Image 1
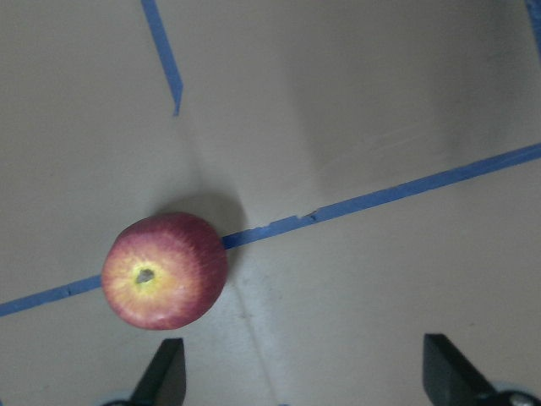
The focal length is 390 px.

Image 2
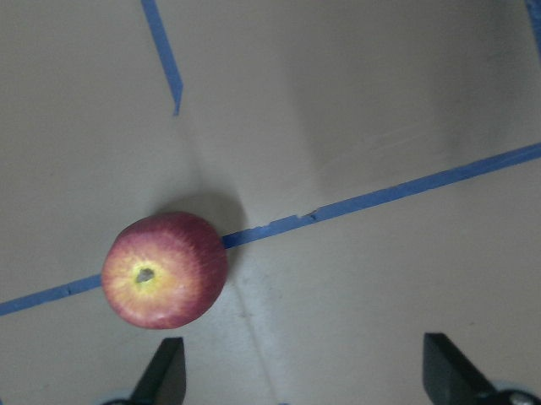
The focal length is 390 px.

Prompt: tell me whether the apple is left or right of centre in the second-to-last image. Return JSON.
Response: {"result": "left"}

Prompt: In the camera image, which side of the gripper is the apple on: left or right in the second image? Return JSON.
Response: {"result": "left"}

